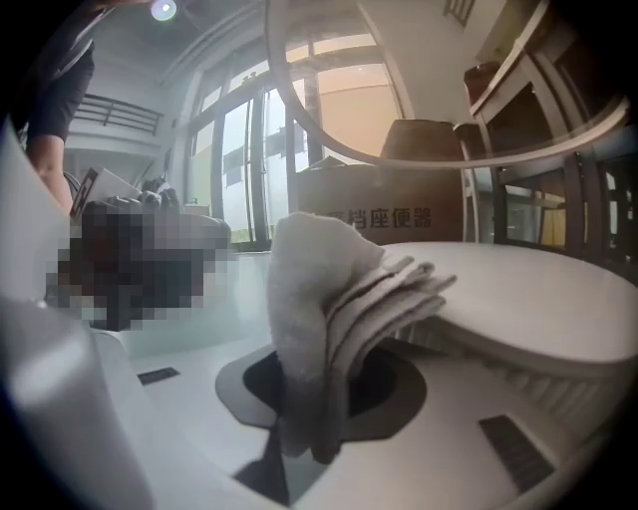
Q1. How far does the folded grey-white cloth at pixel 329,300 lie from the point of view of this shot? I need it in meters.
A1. Around 0.077 meters.

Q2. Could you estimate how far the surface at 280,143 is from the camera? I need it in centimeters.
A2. 158.6 centimeters, roughly.

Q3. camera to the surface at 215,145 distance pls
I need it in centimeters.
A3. Depth: 182.5 centimeters.

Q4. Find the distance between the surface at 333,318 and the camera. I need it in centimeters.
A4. The depth is 7.4 centimeters.

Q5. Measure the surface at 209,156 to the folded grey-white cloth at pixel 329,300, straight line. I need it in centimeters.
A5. I'd say 309.6 centimeters.

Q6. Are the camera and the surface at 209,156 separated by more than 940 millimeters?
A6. Yep

